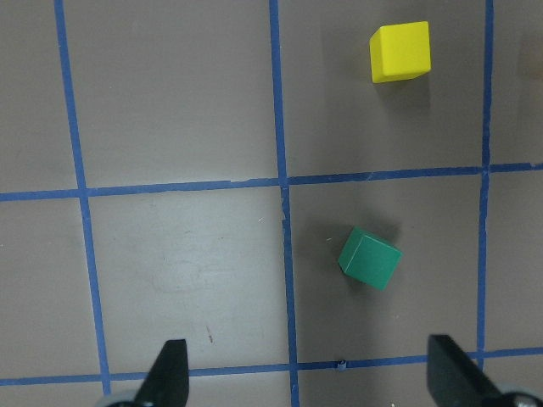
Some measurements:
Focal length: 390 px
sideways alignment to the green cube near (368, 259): right 9 cm
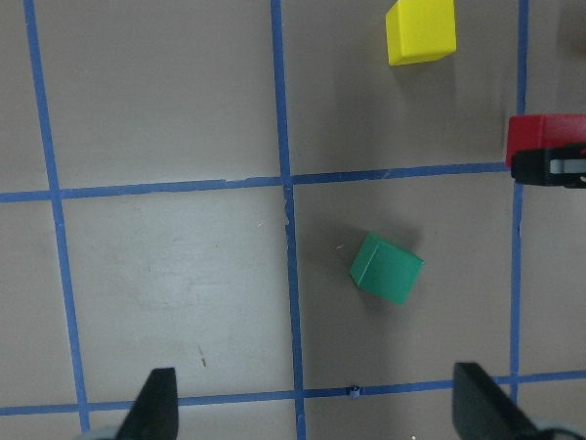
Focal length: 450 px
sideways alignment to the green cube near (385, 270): right 9 cm
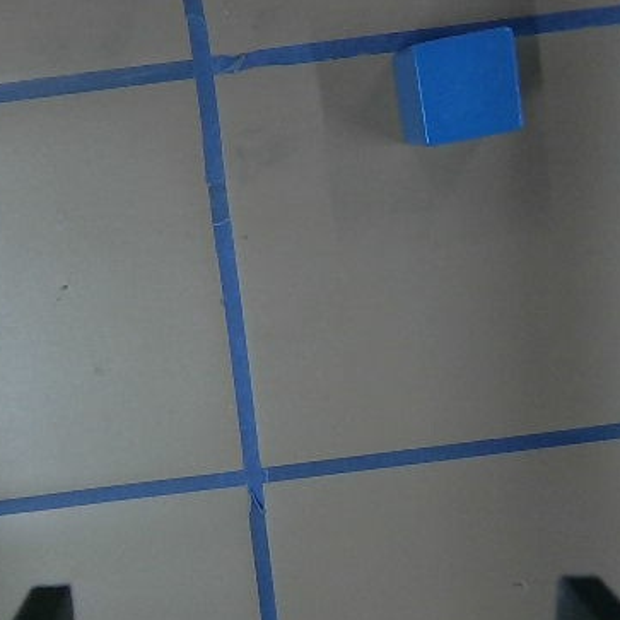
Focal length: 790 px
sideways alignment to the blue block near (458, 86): right 9 cm
